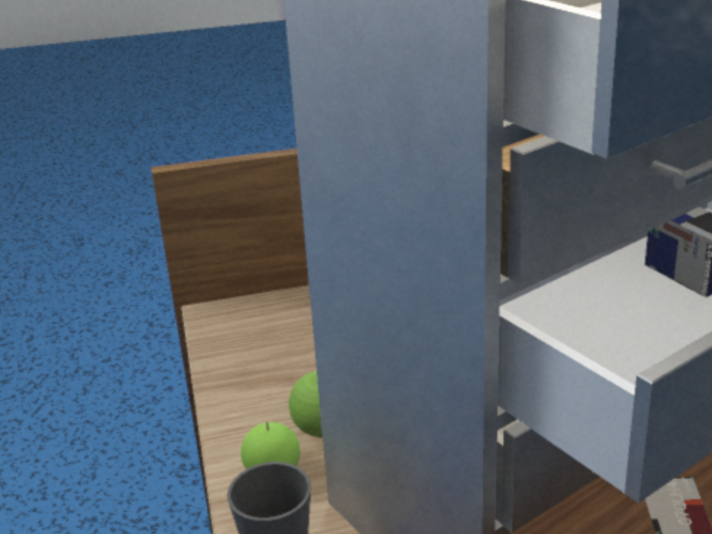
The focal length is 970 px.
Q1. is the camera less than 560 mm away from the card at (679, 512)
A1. No

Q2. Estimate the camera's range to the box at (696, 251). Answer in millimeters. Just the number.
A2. 826

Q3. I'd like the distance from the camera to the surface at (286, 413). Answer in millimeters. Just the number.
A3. 1125

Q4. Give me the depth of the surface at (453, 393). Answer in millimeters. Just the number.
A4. 729

